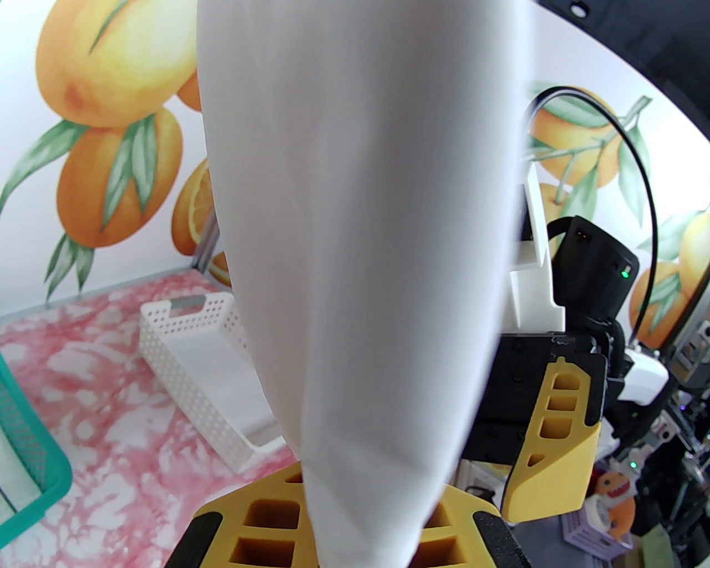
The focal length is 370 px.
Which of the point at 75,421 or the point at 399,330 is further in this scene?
the point at 75,421

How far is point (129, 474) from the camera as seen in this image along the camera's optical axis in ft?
1.164

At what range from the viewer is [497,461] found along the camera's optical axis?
16.3 cm

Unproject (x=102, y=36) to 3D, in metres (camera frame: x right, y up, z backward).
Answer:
(-0.322, 0.330, -0.318)

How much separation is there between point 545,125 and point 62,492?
0.876 metres

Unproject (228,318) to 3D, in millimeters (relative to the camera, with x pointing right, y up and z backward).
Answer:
(-220, -61, -685)

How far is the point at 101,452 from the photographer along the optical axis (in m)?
0.353

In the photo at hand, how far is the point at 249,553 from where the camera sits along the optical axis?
0.187 ft

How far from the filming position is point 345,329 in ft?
0.141

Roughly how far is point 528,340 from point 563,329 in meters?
0.065

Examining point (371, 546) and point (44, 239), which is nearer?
point (371, 546)

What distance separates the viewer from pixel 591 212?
58.4cm

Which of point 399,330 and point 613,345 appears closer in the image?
point 399,330

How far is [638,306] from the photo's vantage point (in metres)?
0.575

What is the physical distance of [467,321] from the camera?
0.040m

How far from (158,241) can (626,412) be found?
0.882m

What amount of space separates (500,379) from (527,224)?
0.074m

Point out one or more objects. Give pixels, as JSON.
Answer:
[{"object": "white basket", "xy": [183, 354]}]
